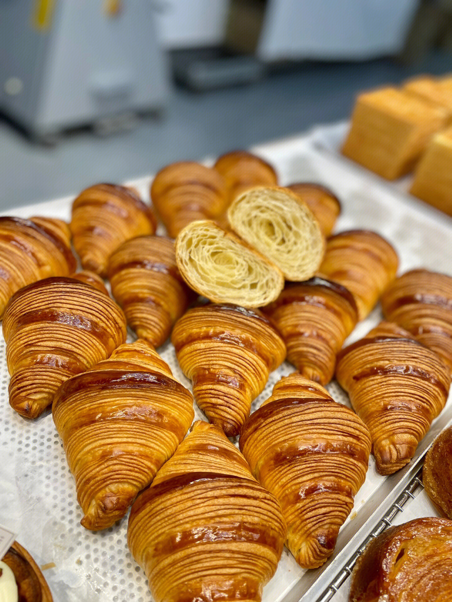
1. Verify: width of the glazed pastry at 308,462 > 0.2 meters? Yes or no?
no
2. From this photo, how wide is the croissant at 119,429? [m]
0.081 meters
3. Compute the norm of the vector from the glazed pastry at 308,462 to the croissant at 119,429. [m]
0.119 meters
